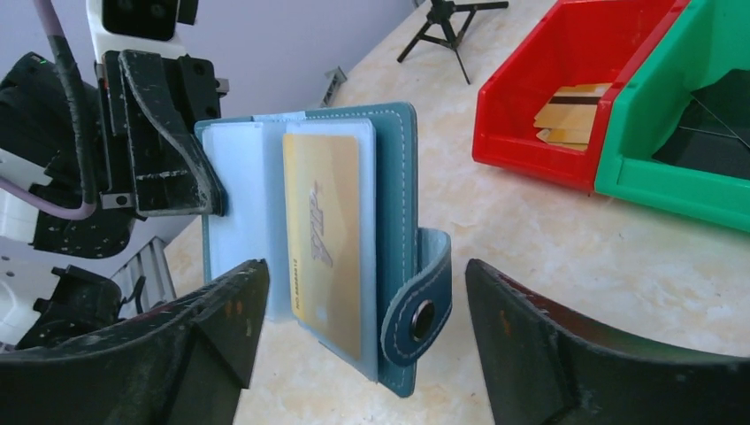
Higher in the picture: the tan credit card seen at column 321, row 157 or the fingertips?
The tan credit card seen at column 321, row 157
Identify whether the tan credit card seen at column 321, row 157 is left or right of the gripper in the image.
Left
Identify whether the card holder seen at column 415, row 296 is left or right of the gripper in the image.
Right
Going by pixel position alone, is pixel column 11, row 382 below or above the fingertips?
Below
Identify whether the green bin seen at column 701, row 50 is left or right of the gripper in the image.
Right
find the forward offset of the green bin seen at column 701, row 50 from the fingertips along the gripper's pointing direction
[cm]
22 cm
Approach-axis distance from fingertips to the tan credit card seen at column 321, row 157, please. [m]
0.03 m
